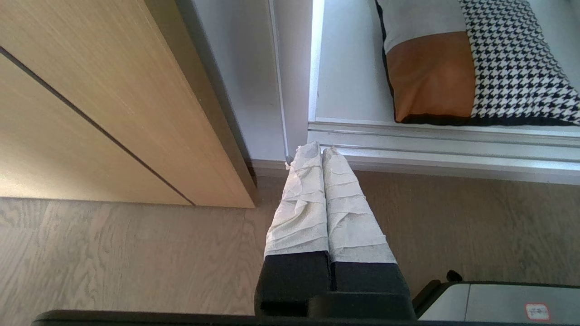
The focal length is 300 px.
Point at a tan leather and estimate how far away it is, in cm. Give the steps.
Location: (429, 61)
Endpoints: (427, 36), (436, 115)
Size in pixels = sqrt((436 - 427)^2 + (115 - 36)^2) = 80 px
True size ≈ 19.6 cm
Distance from the camera = focal length * true size / size in pixels = 300 * 19.6 / 80 = 73.5 cm
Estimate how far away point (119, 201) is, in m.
0.73
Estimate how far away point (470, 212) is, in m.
0.74
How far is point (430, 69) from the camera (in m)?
0.66
